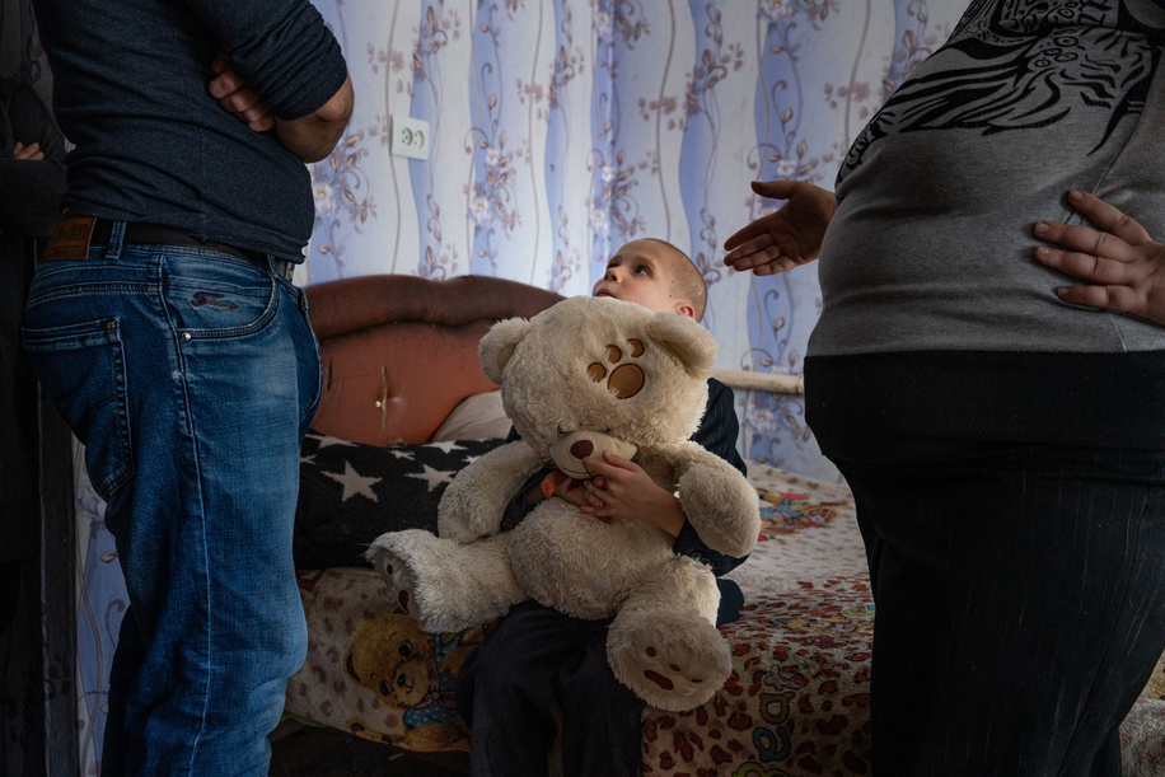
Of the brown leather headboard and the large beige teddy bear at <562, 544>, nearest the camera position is the large beige teddy bear.
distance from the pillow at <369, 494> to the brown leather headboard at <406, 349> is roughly 0.6 meters
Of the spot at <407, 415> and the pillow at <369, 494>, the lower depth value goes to the pillow at <369, 494>.
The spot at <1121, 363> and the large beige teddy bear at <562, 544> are 0.7 meters apart.
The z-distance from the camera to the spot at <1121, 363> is 1.0 meters.
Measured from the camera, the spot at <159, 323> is 1.2 meters away.
